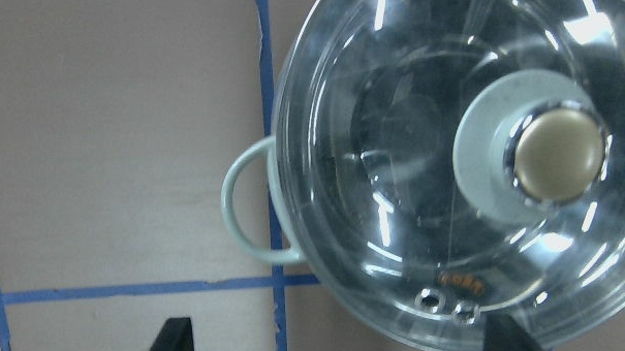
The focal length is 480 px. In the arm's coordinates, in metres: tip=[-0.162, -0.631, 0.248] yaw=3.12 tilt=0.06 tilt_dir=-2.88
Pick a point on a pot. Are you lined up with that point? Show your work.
Pot: at (419, 185)
Going straight down, the gripper lands at: (317, 244)
Offset right in the image ~ 0.082 m
Offset up in the image ~ 0.018 m
Image right, in the arm's axes = (cos(yaw), sin(yaw)) = (cos(3.12), sin(3.12)) = (-1.000, 0.022)
Image up, in the arm's axes = (-sin(yaw), cos(yaw)) = (-0.022, -1.000)
Move = offset right * image right + offset up * image up = 0.082 * (-1.000, 0.022) + 0.018 * (-0.022, -1.000) = (-0.082, -0.016) m
Goal = tip + move = (-0.162, -0.631) + (-0.082, -0.016) = (-0.244, -0.647) m
Distance to move = sqrt((-0.082)**2 + (-0.016)**2) = 0.084 m
Lined up (within 0.02 m)? 0.084 >= 0.02, so no
